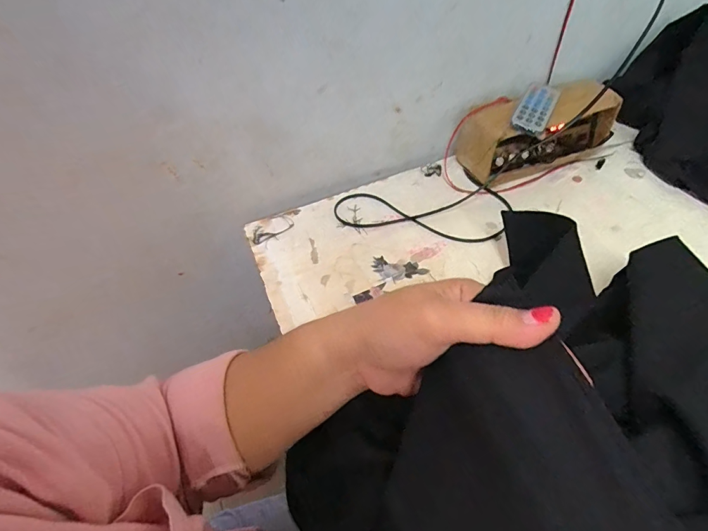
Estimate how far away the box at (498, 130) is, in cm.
51.9
